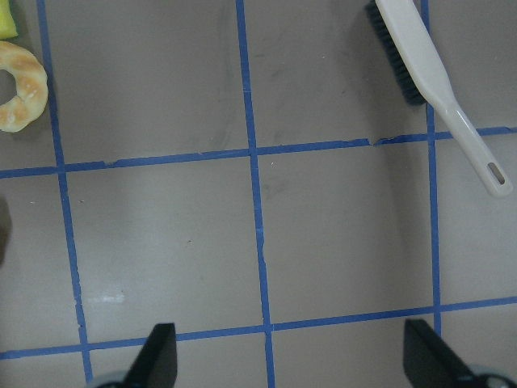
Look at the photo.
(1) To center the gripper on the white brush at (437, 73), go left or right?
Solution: I'd say right.
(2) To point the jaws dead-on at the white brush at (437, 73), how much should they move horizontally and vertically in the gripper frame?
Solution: Move 19.5 centimetres to the right and 17.4 centimetres up.
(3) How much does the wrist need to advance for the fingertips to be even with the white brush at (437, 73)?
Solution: Around 29.3 centimetres to go.
